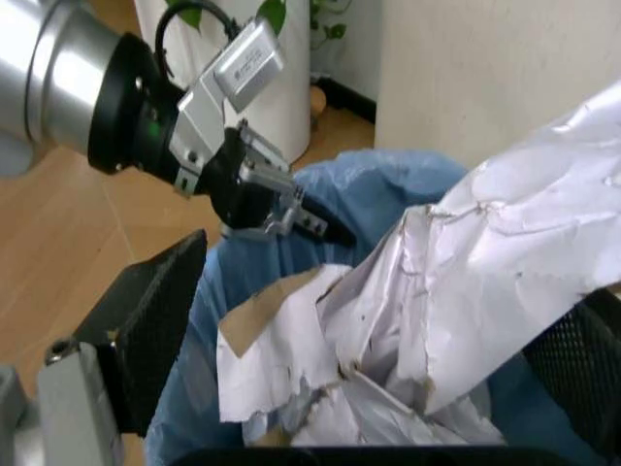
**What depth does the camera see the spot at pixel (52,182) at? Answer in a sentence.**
The camera depth at the spot at pixel (52,182) is 1.051 m.

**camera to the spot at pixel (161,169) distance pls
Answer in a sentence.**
The camera depth at the spot at pixel (161,169) is 0.196 m.

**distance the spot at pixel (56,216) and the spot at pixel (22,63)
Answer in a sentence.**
In the real scene, the spot at pixel (56,216) and the spot at pixel (22,63) are separated by 1.009 m, point to point.

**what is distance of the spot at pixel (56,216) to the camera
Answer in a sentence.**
From where the picture was taken, the spot at pixel (56,216) is about 0.947 m away.

